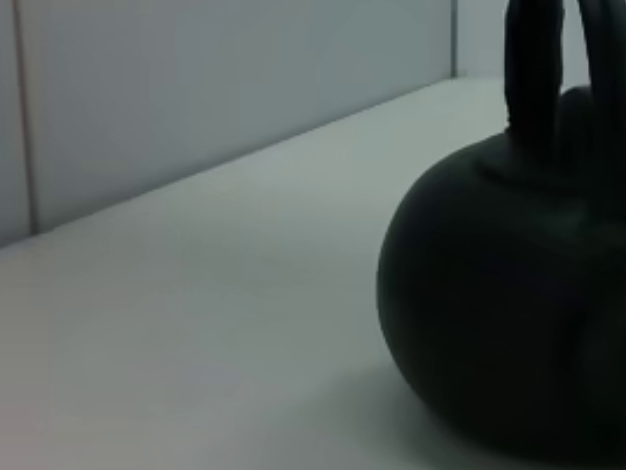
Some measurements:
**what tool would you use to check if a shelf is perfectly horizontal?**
a spirit level

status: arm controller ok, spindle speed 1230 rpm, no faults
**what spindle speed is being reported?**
1230 rpm

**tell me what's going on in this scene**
a dark, rounded pot-like object with an upright handle sits on a smooth whitish surface, partly cut off by the right edge. behind it is a pale grey wall with thin vertical seams. the rest of the surface looks empty.

**Point (407, 78): more than 2 m from the lens or not? (Y/N)**
N

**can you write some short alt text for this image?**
a dark round teapot-like object on a plain pale surface beside a grey wall.

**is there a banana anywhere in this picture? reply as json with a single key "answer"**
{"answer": "no"}

